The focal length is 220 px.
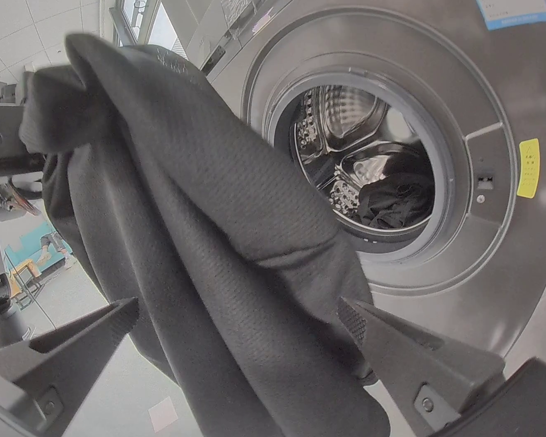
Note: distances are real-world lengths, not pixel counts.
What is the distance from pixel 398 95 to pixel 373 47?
56mm

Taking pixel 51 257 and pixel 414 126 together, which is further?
pixel 51 257

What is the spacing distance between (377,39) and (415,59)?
44 millimetres

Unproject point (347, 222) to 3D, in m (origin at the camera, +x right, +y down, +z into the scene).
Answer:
(0.160, 0.010, 0.458)

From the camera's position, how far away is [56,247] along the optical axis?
2202 millimetres

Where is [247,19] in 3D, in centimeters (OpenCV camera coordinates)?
(-2.7, -28.7, 23.2)

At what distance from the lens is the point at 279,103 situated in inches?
12.33

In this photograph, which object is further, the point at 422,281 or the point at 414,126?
the point at 422,281

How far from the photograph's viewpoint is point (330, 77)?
0.748 ft

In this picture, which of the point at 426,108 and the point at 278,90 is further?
the point at 278,90

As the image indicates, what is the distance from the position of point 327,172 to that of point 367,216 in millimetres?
208

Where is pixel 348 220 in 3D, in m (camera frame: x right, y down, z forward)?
(0.162, 0.005, 0.459)

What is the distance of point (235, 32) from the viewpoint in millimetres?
263

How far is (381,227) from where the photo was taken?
1.381 feet

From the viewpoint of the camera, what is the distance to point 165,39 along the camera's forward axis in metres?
1.458

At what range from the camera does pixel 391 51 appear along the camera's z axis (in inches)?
6.50

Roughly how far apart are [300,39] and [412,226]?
0.339 metres

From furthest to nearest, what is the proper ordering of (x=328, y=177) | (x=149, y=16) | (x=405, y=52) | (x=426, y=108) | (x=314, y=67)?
(x=149, y=16), (x=328, y=177), (x=314, y=67), (x=426, y=108), (x=405, y=52)

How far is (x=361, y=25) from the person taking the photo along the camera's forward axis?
0.536 ft

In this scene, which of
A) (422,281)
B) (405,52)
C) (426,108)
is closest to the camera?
(405,52)

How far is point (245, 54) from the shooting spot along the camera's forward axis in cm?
28.9

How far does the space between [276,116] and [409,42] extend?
0.229 metres

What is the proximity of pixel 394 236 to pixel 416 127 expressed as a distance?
0.227 m
